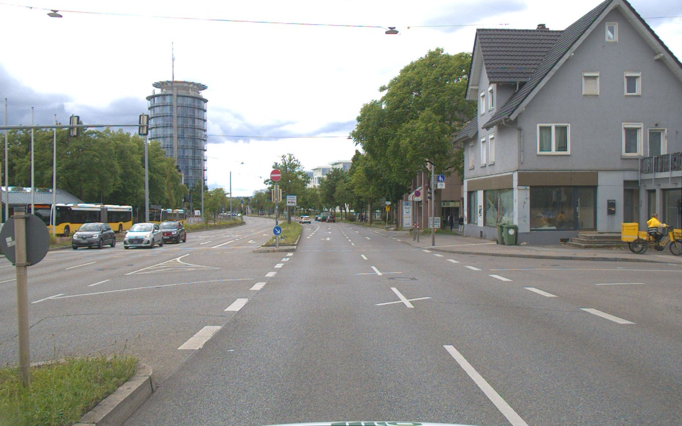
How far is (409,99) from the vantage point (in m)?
46.0

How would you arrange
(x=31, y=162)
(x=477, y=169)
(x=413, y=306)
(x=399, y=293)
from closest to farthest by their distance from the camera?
(x=413, y=306) → (x=399, y=293) → (x=477, y=169) → (x=31, y=162)

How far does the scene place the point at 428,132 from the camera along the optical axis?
142 ft

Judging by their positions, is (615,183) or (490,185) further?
(490,185)

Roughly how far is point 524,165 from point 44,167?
6367 cm

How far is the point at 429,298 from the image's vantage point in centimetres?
1116

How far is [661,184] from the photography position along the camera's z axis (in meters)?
27.5

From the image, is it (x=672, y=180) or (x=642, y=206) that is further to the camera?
(x=642, y=206)

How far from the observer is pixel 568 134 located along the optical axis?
95.1ft

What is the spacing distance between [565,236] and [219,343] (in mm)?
24709

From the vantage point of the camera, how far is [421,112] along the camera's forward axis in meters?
46.1

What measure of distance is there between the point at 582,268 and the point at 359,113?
108 ft

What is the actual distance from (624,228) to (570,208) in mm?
8261

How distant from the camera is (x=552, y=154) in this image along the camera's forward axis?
2839 cm

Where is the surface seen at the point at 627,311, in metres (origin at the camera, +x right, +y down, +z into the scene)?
(4.77, 1.65, 9.75)

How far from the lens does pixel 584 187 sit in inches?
1220

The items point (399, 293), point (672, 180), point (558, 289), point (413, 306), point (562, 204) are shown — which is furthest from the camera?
point (562, 204)

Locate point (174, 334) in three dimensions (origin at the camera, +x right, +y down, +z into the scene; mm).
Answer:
(-2248, 1564, 7497)

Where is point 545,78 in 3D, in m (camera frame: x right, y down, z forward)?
(9.79, -6.14, 28.30)

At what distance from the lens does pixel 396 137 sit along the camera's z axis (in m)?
45.8

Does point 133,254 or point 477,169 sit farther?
point 477,169

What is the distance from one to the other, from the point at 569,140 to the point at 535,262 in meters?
10.7

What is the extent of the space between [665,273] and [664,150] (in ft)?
48.7
